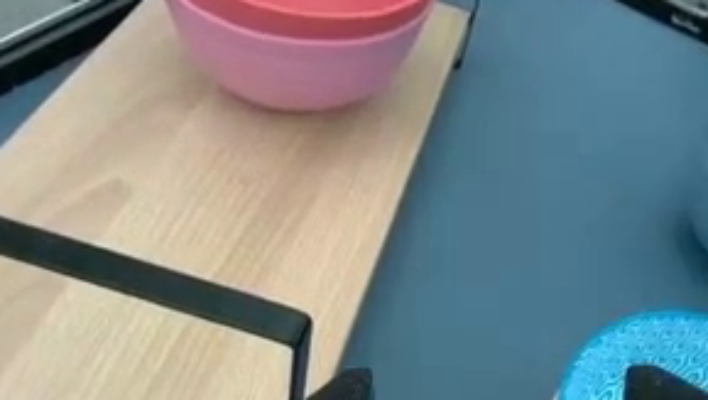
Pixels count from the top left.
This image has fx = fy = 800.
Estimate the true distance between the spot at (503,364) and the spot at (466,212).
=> Best guess: 117 millimeters.
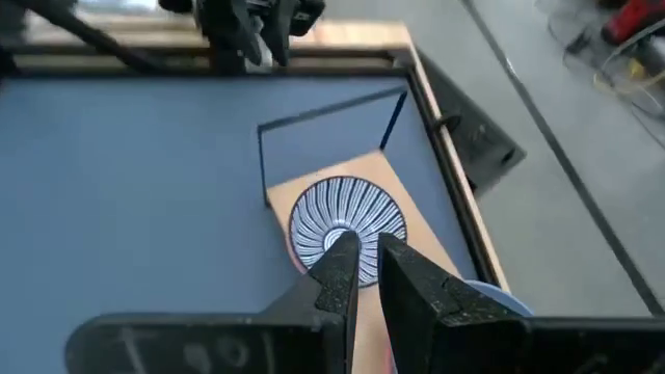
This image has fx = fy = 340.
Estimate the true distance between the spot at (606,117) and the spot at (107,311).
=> Best guess: 2701 millimeters.
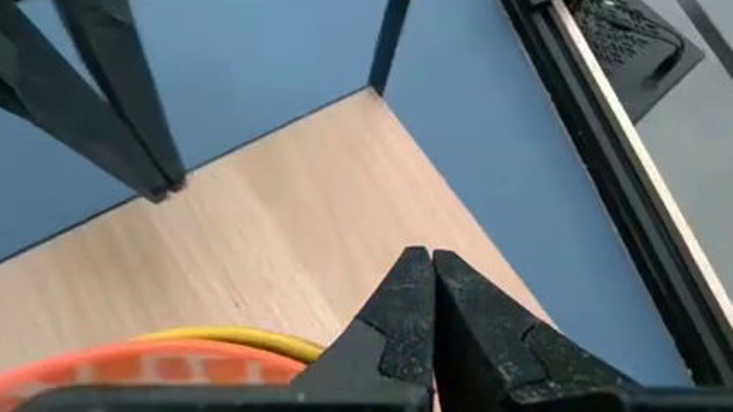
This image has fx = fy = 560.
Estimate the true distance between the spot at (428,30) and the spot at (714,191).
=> Best guess: 1354 millimeters.
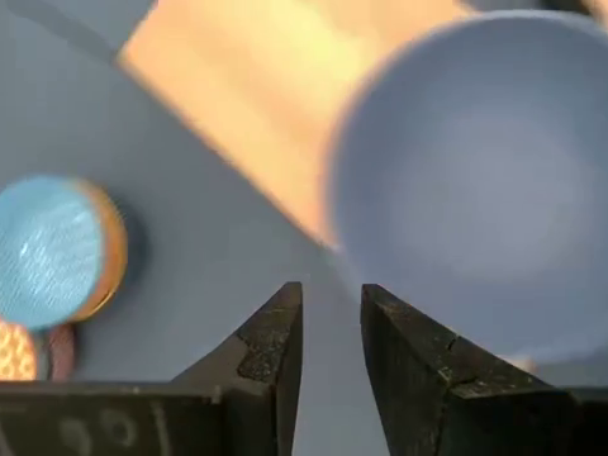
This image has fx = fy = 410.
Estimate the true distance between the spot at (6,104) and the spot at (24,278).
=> Best guess: 204 millimeters.
